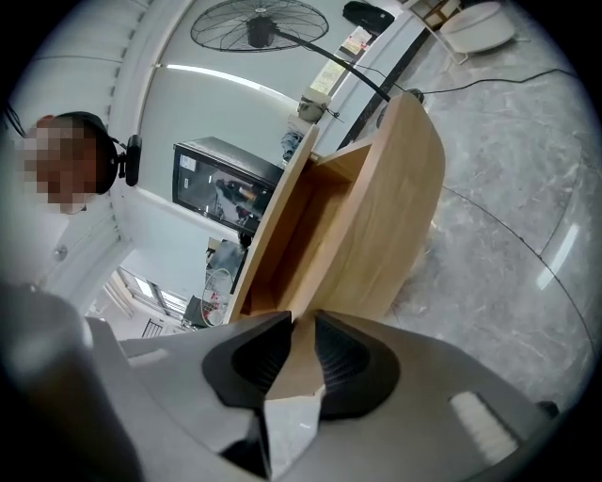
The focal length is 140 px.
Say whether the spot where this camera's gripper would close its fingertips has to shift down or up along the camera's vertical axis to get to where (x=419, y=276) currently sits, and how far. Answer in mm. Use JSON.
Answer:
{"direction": "down", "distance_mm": 55}

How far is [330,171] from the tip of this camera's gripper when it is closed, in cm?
21.7

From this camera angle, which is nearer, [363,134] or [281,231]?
[281,231]

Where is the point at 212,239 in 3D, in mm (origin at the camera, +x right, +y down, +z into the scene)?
(-1157, -16, 1671)

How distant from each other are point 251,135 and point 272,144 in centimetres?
23.2

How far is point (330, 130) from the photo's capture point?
103.3 cm

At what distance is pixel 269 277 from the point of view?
40.2cm

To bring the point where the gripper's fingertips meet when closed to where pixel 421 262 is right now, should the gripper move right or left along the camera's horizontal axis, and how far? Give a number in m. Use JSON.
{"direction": "right", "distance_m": 0.378}

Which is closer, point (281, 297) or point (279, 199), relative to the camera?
point (279, 199)

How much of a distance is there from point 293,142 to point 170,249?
2331mm

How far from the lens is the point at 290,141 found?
1.138m

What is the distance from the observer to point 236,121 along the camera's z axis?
3.567 feet

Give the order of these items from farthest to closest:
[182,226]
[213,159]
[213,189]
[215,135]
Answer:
[182,226] → [215,135] → [213,189] → [213,159]

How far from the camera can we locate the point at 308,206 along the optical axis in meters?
0.369

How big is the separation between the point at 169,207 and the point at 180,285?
180.2 centimetres

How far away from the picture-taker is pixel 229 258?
1519 millimetres

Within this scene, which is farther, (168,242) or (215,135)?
(168,242)

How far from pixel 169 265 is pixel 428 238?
3.243m

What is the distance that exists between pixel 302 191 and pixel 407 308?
46.1 centimetres

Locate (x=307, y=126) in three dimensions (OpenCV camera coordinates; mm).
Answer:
(49, -965, 1012)

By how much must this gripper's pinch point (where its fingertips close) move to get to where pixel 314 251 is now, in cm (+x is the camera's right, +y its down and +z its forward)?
(3.2, -3.2, 16.2)

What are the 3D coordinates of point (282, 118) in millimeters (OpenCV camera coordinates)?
(-179, -1180, 1113)

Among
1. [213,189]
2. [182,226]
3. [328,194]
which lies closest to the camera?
[328,194]

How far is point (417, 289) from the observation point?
0.345 meters

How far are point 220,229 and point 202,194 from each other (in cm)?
106.4

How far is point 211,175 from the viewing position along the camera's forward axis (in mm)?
633

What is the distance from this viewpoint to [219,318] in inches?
69.70
